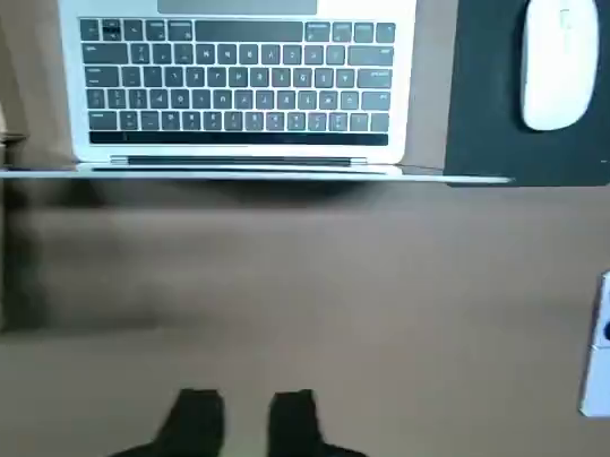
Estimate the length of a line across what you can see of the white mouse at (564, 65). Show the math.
True size ≈ 5.9 cm
Edges: (522, 65), (596, 65)
Size in the image = 596 - 522 = 74 px
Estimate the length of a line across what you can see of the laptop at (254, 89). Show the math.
True size ≈ 30.7 cm
Edges: (67, 89), (409, 89)
Size in the image = 409 - 67 = 342 px
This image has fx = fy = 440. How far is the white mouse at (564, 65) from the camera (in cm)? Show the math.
Distance from the camera = focal length * true size / size in the image = 440 * 5.9 / 74 = 35.1 cm
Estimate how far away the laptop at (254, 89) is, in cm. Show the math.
Distance from the camera = focal length * true size / size in the image = 440 * 30.7 / 342 = 39.5 cm
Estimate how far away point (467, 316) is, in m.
0.454
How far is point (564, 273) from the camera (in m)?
0.440
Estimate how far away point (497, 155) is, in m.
0.409
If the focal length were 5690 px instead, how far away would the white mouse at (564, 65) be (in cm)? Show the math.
Distance from the camera = focal length * true size / size in the image = 5690 * 5.9 / 74 = 453.7 cm
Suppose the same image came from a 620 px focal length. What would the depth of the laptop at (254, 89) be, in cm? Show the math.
Distance from the camera = focal length * true size / size in the image = 620 * 30.7 / 342 = 55.7 cm
